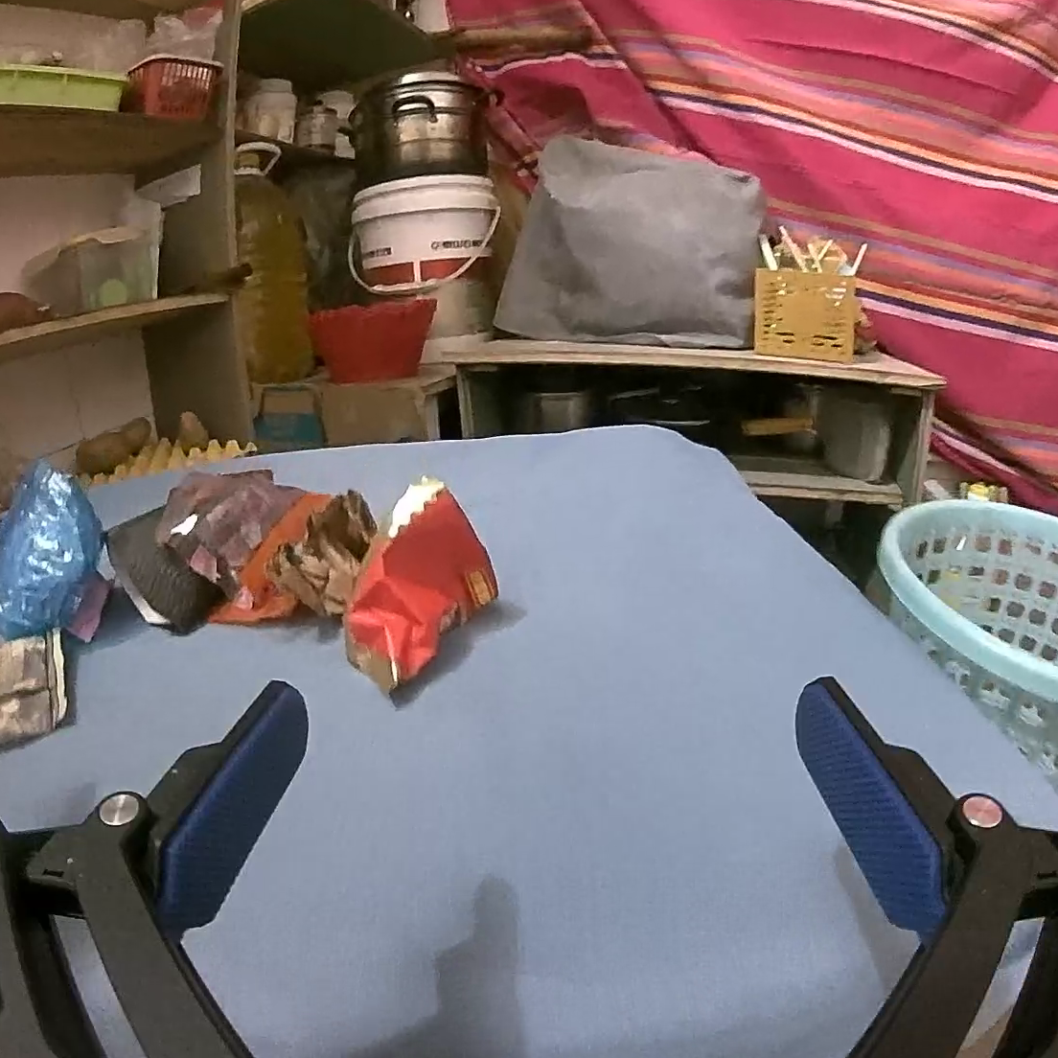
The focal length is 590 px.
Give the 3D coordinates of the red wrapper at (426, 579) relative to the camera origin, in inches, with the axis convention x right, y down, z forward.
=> [-2.1, 1.0, 10.2]
